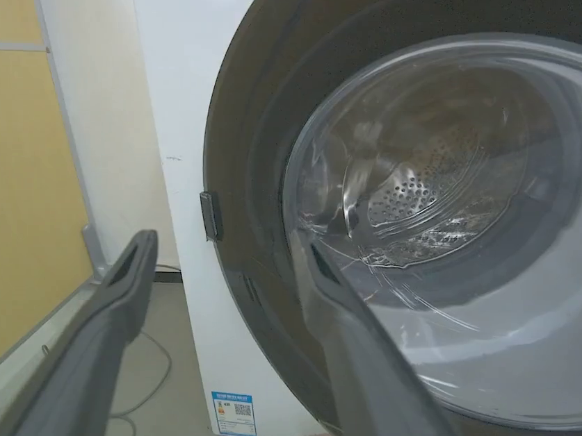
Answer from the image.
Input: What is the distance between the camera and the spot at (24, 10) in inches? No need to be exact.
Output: roughly 29 in
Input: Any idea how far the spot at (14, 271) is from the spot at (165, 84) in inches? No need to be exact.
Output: roughly 28 in
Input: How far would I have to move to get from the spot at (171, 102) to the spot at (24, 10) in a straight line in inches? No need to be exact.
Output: roughly 30 in
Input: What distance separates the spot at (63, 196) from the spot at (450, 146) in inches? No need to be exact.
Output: roughly 38 in
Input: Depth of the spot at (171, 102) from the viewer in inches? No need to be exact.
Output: roughly 14 in
